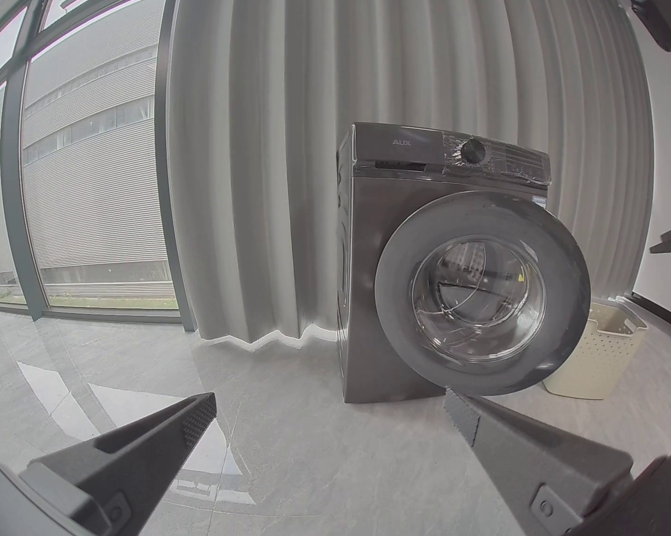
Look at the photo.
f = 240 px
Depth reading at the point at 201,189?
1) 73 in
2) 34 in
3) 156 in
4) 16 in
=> 2) 34 in
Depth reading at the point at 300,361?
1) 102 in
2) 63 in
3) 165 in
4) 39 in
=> 4) 39 in
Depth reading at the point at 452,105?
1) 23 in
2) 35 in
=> 2) 35 in
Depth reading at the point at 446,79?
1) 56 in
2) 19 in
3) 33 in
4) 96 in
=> 3) 33 in
